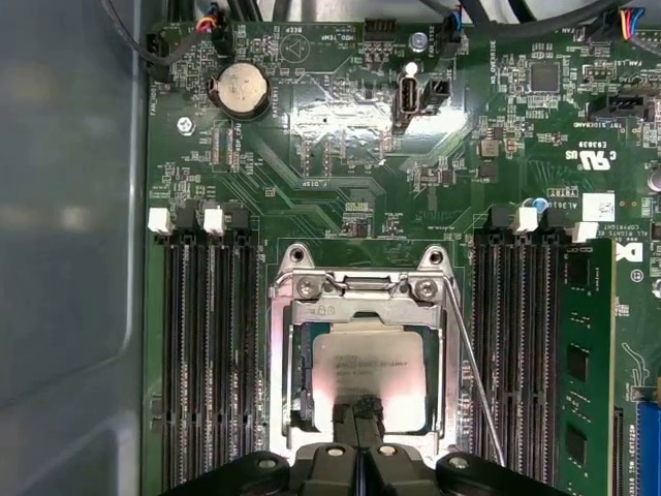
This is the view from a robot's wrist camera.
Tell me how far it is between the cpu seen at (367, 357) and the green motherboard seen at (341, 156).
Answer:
8.1 cm.
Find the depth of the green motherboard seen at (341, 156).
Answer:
16.9 cm.
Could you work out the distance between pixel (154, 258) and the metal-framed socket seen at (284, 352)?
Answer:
6.5 cm.
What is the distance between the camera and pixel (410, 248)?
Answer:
16.8 cm.
